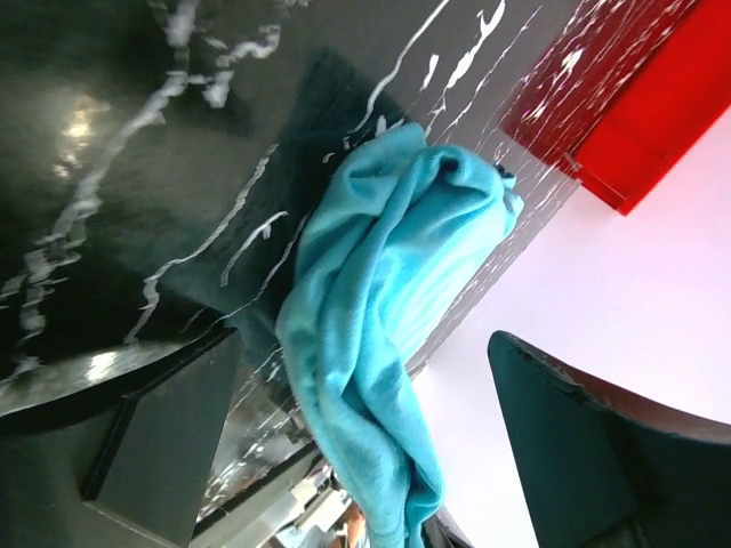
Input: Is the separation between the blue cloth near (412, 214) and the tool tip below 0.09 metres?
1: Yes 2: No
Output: 1
